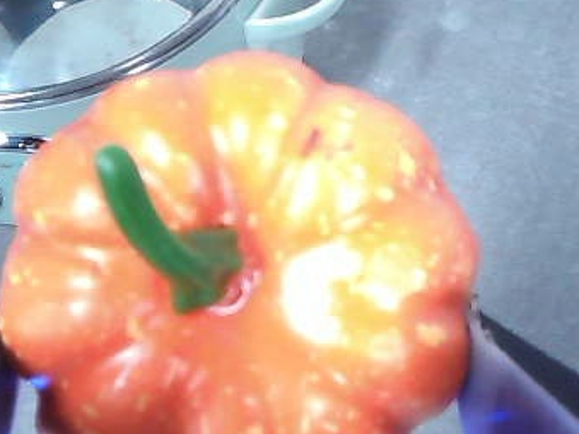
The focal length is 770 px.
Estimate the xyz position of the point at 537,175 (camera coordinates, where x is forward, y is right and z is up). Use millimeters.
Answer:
(432, 135, 23)

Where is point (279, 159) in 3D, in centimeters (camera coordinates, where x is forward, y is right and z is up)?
(11.1, -0.1, 0.8)

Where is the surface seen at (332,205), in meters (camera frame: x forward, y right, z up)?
(0.107, 0.006, 0.002)

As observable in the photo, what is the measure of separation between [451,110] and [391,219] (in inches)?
14.27

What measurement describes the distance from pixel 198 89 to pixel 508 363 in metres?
0.058

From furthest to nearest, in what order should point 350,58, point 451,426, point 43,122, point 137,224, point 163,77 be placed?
point 350,58
point 451,426
point 43,122
point 163,77
point 137,224

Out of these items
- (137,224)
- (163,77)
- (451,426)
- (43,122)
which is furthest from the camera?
(451,426)

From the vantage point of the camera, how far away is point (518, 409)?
0.096 metres

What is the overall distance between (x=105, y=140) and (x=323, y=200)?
0.032 metres

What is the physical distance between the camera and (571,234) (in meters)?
0.414

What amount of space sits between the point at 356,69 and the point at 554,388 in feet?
1.307

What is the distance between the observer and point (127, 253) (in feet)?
0.344

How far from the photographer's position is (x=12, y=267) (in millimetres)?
107

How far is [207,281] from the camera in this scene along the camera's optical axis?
10.4cm

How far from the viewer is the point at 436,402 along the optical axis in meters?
0.106

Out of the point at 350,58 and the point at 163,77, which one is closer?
the point at 163,77

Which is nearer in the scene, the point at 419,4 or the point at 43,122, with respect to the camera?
the point at 43,122

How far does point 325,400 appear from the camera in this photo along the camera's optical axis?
3.90 inches

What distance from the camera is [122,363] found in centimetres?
10.1

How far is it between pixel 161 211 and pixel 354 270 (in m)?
0.028

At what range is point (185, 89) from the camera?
0.116 metres

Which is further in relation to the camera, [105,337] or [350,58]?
[350,58]
